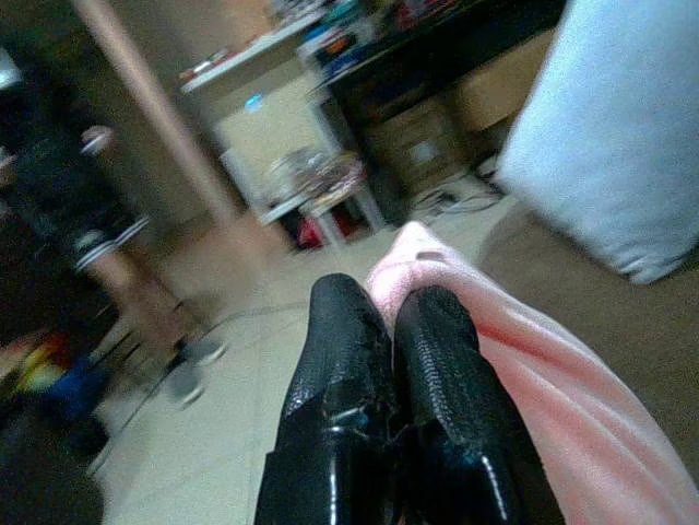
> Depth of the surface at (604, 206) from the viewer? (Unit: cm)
Maybe 40.2 centimeters.
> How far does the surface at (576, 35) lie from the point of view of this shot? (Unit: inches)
Somewhere near 16.1 inches.
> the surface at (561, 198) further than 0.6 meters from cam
Nope
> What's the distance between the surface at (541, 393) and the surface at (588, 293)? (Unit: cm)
That's roughly 33.8 centimeters.
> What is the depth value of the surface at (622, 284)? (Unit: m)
I'd say 0.401 meters.
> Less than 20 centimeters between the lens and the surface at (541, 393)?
Yep
